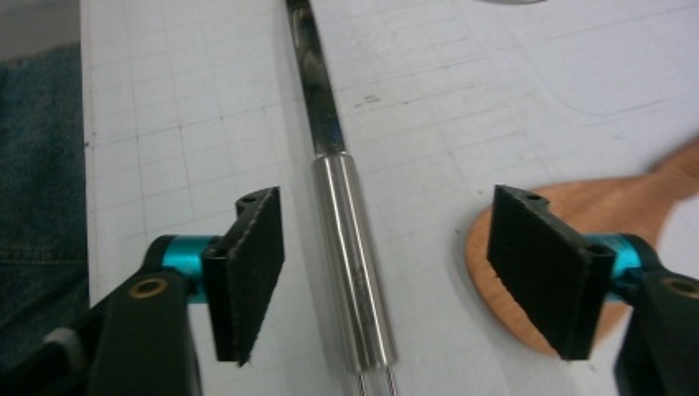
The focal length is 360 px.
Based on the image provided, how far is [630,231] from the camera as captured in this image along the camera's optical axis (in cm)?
18.1

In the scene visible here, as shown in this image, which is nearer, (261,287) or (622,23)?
(261,287)

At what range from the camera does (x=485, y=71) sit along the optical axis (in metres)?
0.231

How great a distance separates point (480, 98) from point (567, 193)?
0.076 m

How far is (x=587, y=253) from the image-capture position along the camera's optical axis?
0.071 metres

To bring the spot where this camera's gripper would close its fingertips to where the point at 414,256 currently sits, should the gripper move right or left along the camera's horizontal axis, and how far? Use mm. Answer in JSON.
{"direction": "right", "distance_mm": 24}

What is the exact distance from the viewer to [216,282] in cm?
7.1

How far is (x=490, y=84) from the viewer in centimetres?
22.6

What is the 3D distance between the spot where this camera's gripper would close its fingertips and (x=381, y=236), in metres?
0.071

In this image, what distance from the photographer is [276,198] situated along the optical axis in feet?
0.357

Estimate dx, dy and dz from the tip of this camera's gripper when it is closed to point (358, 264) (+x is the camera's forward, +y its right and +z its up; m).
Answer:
(0.049, -0.005, -0.024)

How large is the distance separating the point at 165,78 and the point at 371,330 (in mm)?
189

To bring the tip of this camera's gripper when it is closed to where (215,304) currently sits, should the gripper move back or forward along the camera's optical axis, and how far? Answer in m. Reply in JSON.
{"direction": "back", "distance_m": 0.040}

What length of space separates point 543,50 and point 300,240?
206 millimetres

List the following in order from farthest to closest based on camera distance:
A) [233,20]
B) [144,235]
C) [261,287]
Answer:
[233,20] → [144,235] → [261,287]

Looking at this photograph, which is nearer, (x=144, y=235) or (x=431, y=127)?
(x=144, y=235)

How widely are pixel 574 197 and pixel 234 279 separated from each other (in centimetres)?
18.4

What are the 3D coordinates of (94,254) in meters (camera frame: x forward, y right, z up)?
(0.172, -0.123, -0.028)

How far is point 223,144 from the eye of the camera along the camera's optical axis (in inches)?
7.88

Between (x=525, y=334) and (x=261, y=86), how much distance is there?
0.632 ft

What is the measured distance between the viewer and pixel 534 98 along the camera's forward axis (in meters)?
0.223

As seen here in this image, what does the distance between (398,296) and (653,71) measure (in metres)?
0.232

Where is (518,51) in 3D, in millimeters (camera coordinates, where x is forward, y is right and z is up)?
(239, 113, 98)

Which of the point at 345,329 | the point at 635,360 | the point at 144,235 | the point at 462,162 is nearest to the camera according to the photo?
the point at 635,360

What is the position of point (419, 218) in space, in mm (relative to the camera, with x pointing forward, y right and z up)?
(187, 36, -11)

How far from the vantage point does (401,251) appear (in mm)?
179

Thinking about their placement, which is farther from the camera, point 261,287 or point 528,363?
point 528,363
